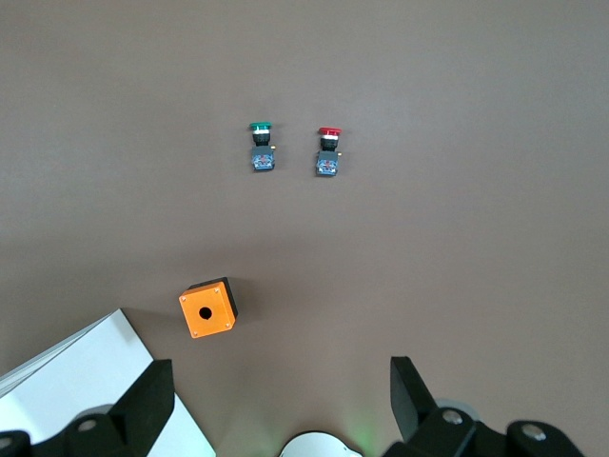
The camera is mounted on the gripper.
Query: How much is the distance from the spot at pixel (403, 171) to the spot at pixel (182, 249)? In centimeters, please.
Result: approx. 42.0 centimeters
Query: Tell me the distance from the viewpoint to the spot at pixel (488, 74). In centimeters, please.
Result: approx. 61.6 centimeters
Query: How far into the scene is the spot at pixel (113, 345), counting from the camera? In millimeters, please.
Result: approx. 606 millimeters
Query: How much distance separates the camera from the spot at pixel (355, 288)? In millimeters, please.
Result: approx. 677 millimeters
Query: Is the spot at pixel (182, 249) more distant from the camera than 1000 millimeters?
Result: nope
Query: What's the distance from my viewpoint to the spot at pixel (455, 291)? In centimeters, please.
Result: approx. 67.8 centimeters
